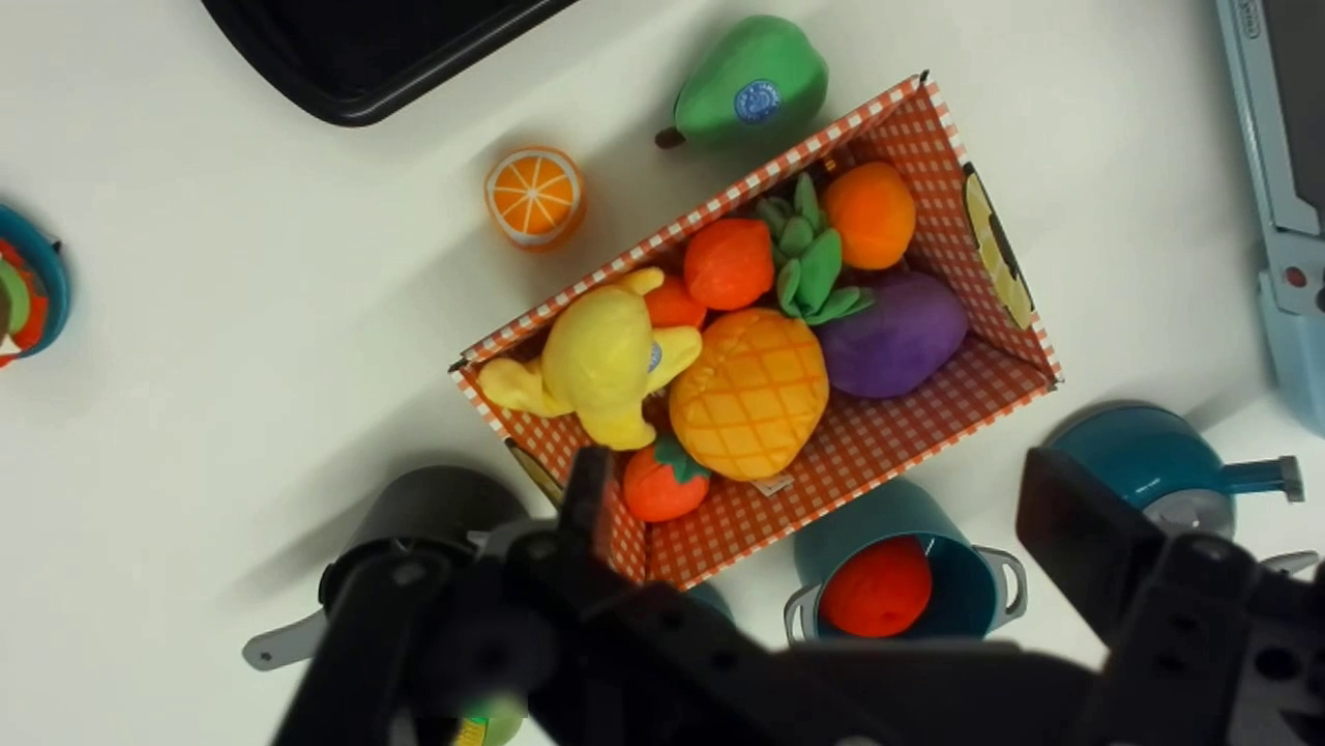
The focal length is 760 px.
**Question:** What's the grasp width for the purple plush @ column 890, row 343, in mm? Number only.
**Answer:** 50

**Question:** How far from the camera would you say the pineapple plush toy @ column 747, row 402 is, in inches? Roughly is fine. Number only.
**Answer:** 16

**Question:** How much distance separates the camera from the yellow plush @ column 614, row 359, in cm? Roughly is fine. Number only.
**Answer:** 36

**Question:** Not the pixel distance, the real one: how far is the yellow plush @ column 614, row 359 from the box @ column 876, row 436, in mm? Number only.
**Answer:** 163

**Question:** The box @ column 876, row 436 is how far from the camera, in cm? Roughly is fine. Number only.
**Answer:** 43

